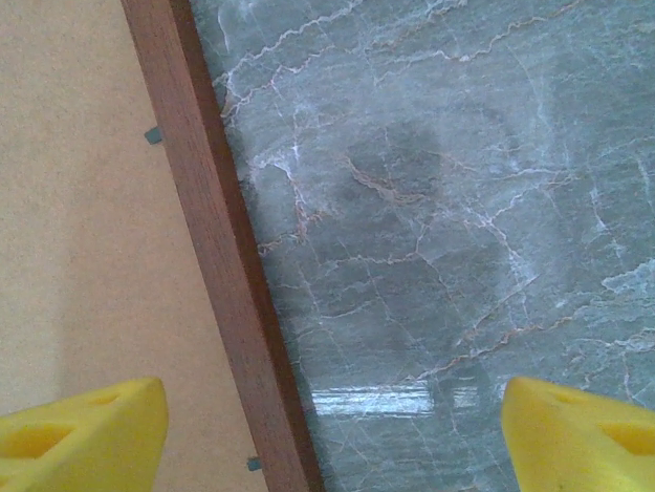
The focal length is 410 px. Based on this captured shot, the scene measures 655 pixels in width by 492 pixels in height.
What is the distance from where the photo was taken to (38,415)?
0.242 ft

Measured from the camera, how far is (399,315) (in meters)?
0.143

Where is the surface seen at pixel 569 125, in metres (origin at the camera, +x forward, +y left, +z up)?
(0.123, -0.074, 0.037)

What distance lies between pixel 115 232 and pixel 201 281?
3.5cm

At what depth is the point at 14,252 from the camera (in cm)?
16.0

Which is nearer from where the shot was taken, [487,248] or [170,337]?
[487,248]

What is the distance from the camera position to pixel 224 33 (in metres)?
0.134

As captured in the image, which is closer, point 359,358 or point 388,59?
point 388,59

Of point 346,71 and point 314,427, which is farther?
point 314,427

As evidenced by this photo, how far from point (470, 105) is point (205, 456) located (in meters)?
0.164

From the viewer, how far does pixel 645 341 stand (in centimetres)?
13.2

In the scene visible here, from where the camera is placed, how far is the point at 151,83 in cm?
12.6

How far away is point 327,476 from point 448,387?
6.0 centimetres

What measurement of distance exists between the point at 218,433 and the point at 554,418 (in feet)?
0.429

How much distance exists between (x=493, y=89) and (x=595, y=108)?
0.031 metres

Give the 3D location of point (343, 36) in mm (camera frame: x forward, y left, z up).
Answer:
(128, -5, 66)

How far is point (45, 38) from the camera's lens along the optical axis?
0.469 ft

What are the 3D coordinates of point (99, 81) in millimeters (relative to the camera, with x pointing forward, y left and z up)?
(143, 80, 58)

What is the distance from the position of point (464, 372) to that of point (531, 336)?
26mm

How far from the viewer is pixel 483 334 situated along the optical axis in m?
0.139

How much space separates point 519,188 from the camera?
0.129 metres
